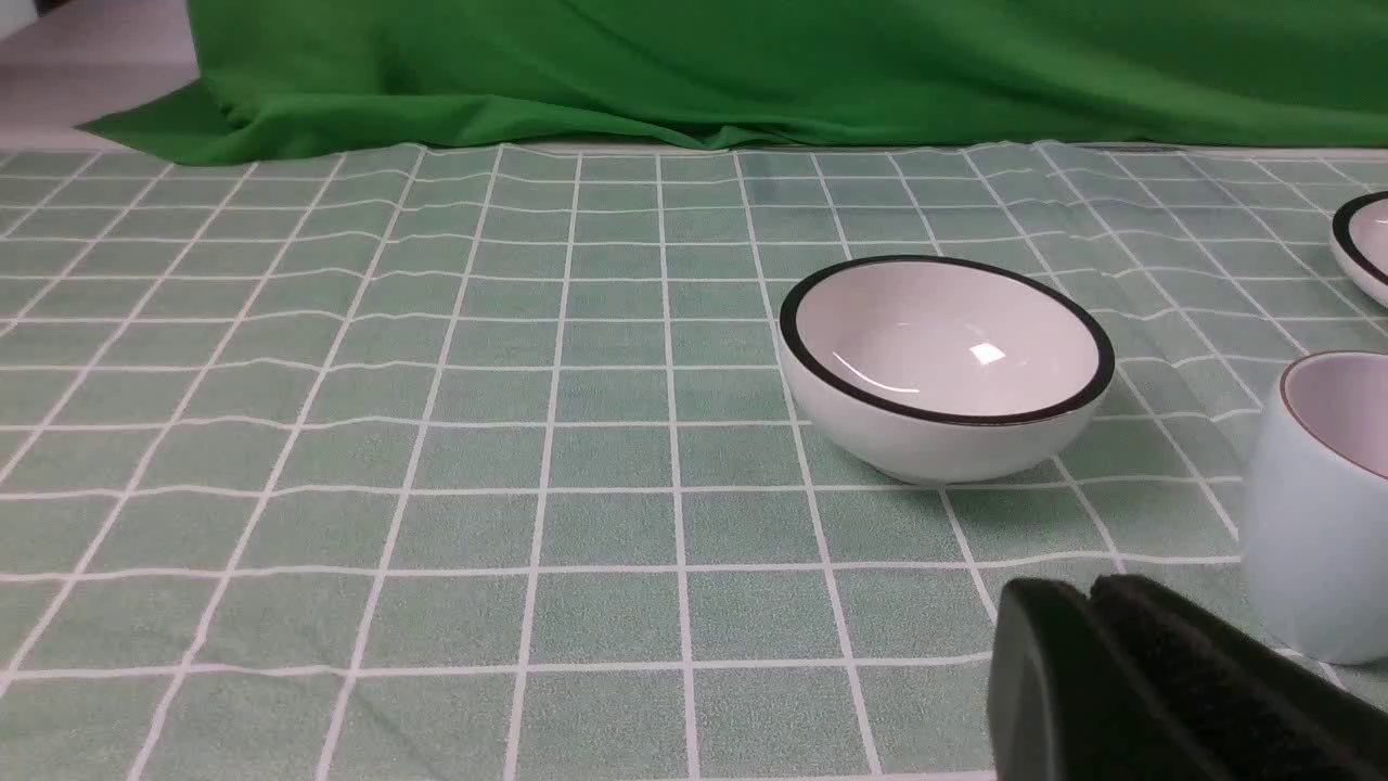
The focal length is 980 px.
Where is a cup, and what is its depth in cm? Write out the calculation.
Position in the image: (1316, 511)
Edges: (1314, 354), (1314, 660)
Size in the image = 660 − 354 = 306 px
Actual size ≈ 9.0 cm
Distance = focal length × actual size / size in the image = 980 × 9.0 / 306 = 28.8 cm
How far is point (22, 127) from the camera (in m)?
0.599
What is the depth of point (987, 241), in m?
0.513
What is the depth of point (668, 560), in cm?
31.8
